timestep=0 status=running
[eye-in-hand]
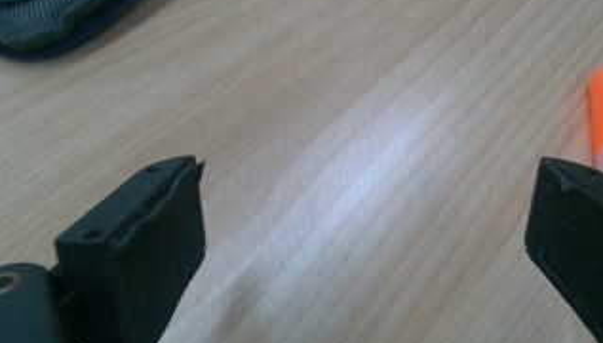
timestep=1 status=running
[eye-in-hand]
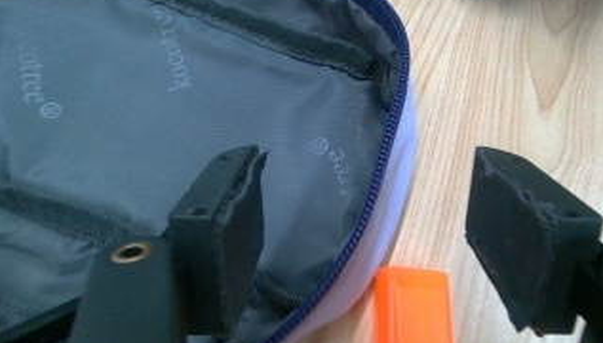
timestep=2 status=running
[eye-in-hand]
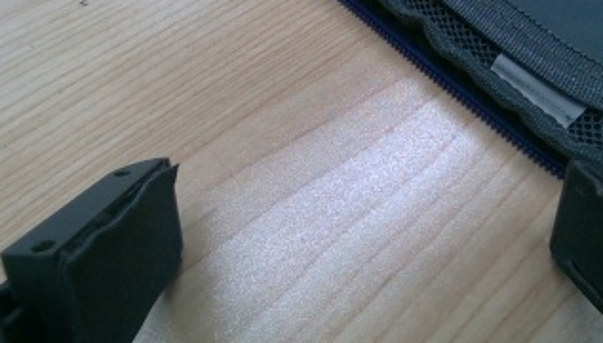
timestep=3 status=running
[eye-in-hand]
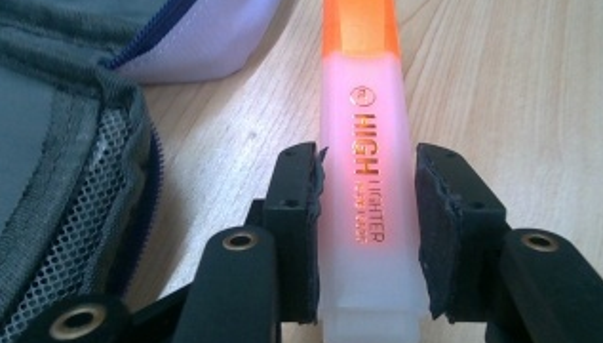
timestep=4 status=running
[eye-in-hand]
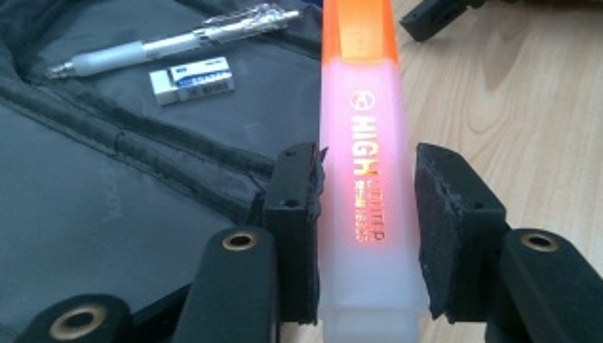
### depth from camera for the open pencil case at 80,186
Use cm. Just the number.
18.1

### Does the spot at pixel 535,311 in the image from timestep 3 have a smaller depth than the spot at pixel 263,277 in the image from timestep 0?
Yes.

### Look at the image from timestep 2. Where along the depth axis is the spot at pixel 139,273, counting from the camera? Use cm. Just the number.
7.6

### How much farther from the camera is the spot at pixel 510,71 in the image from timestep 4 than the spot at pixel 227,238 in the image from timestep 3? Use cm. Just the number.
19.3

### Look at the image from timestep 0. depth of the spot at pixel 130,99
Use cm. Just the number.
16.5

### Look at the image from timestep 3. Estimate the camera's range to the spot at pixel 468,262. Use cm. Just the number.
7.8

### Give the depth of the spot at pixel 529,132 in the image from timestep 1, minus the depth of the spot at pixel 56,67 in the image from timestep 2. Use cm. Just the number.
5.0

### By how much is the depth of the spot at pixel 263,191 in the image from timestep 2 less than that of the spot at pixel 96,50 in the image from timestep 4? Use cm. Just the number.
15.6

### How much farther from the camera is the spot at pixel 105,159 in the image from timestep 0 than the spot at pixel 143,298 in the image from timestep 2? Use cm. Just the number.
7.5

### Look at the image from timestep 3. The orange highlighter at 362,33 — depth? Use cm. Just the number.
14.7

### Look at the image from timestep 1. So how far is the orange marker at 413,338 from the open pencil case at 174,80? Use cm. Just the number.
12.4

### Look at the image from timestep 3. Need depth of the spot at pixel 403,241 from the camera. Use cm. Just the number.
9.8

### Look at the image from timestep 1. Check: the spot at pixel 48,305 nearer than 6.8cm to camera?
No.

